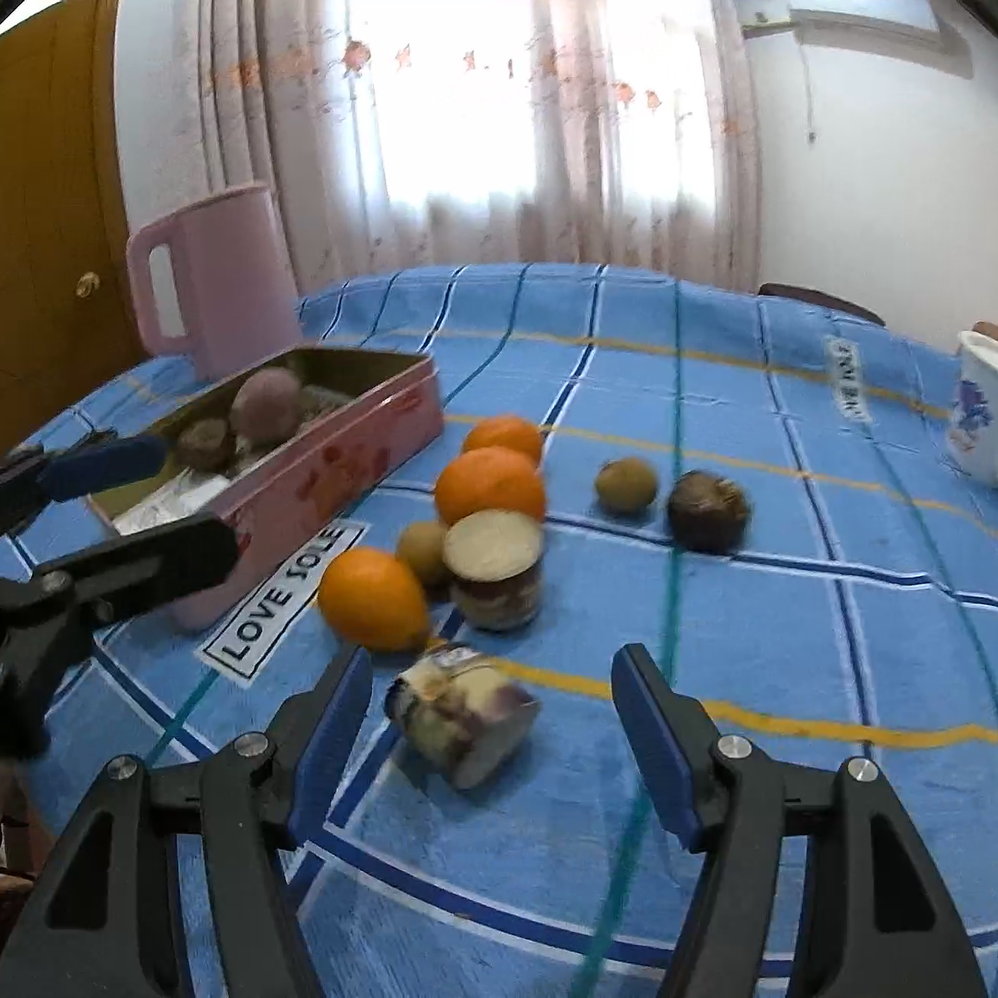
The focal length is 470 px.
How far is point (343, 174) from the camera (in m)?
0.87
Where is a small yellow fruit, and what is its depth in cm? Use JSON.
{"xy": [421, 545], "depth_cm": 17.2}
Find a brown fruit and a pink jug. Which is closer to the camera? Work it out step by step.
Brown fruit: at (626, 487), depth ≈ 20.2 cm
Pink jug: at (225, 244), depth ≈ 37.1 cm
Depths: 20.2 < 37.1
Closer to the camera: brown fruit
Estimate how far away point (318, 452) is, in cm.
20.9
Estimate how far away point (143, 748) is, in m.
0.13
